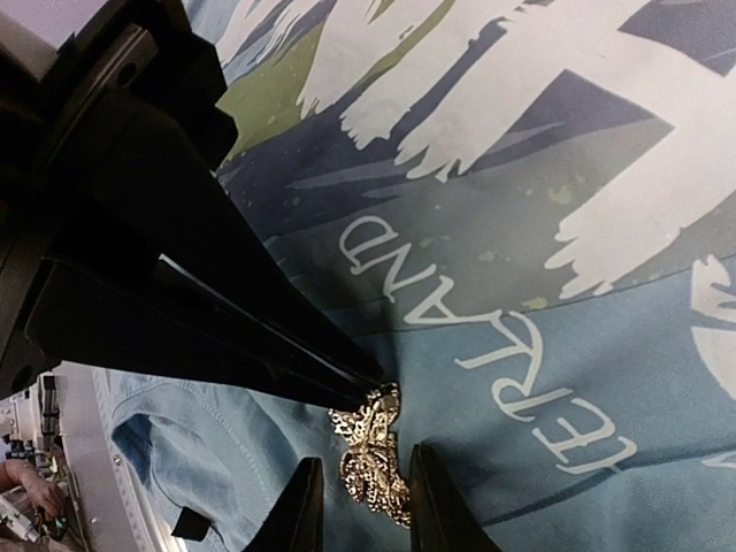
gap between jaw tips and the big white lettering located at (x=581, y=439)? About 0.054 m
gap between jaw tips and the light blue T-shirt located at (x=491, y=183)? About 0.079 m
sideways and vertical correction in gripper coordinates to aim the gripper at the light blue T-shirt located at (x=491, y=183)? Right: 0.030 m, up: 0.068 m
